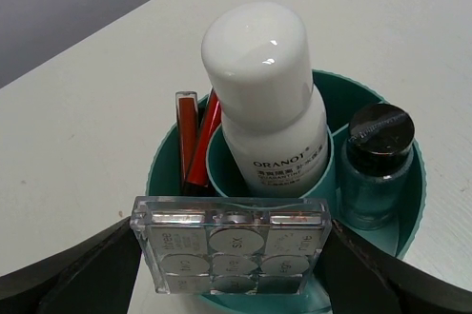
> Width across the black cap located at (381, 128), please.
Around 1.1 inches across.
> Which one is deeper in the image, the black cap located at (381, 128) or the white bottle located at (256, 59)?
The black cap is further.
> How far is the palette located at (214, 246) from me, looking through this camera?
5.3 inches or so.
